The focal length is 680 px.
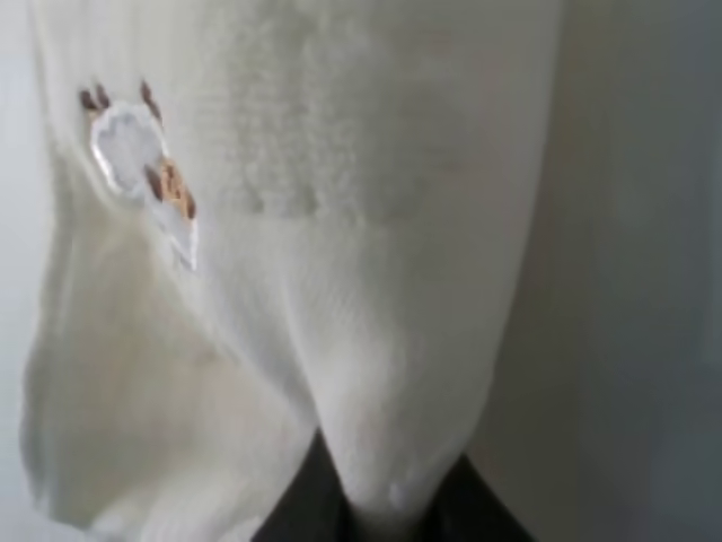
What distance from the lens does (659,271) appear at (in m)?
0.106

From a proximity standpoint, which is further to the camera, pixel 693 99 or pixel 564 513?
pixel 564 513

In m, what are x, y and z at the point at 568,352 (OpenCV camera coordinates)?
(0.037, 0.014, 0.121)

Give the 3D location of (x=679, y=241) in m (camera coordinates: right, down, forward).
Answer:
(0.048, -0.005, 0.103)

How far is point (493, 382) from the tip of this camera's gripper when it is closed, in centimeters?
2.9

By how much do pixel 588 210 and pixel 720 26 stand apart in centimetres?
3.2

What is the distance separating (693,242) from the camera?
10.2cm

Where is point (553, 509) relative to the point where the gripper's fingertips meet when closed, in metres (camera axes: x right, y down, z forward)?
(0.033, 0.015, 0.014)

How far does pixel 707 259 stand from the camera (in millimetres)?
101

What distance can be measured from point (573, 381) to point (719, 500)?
29 mm

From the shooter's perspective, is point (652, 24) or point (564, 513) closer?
point (652, 24)

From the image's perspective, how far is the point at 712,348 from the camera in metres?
0.104

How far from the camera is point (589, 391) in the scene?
120 millimetres

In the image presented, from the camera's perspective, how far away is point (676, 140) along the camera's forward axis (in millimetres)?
99

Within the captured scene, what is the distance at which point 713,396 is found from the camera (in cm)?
10.6

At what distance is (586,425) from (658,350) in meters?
0.021

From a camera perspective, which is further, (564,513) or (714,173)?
(564,513)

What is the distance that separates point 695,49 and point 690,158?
15 millimetres

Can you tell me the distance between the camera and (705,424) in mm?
107

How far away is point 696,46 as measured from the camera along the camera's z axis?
95mm

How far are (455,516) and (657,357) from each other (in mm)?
45

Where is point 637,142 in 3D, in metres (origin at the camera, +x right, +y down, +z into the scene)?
(0.042, -0.020, 0.103)
